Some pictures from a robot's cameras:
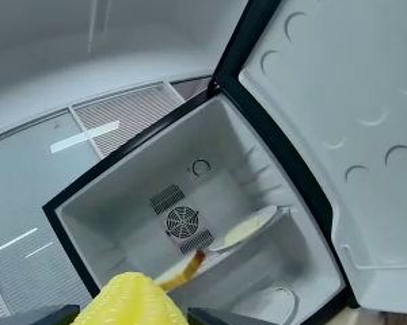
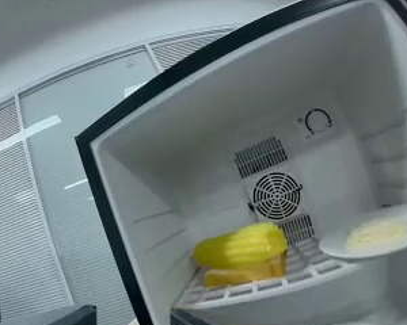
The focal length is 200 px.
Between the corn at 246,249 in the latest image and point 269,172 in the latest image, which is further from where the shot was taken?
Point 269,172 in the latest image, by depth.

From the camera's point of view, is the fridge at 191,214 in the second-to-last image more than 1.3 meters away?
no

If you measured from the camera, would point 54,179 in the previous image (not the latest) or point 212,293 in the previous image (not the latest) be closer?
Point 212,293 in the previous image (not the latest) sits closer.

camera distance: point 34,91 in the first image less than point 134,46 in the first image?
yes

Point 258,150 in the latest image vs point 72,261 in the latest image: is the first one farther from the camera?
no

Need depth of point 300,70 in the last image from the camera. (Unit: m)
Roughly 0.28 meters.

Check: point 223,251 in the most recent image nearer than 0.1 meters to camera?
no

